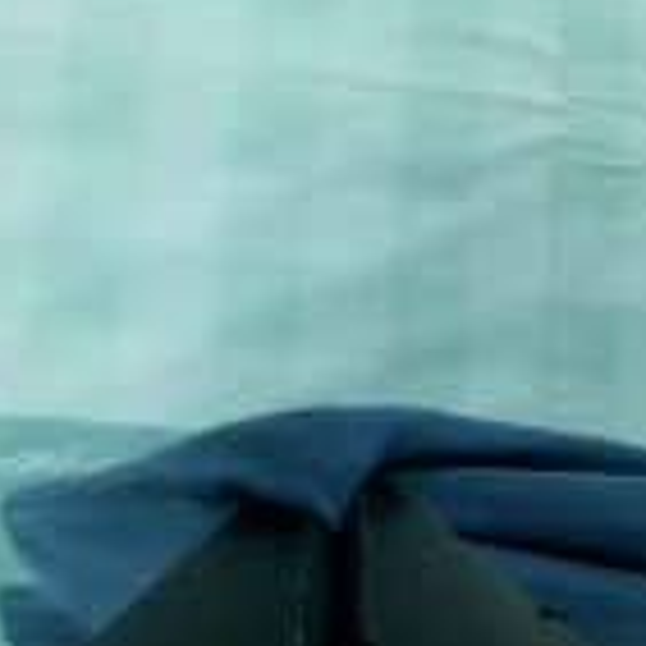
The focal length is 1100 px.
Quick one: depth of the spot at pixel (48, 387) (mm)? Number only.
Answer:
466
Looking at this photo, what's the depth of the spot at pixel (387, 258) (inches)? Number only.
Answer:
19.9
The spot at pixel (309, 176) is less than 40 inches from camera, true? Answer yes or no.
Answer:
yes
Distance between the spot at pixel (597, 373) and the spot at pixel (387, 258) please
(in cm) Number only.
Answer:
11.4
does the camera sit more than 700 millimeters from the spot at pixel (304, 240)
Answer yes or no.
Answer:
no
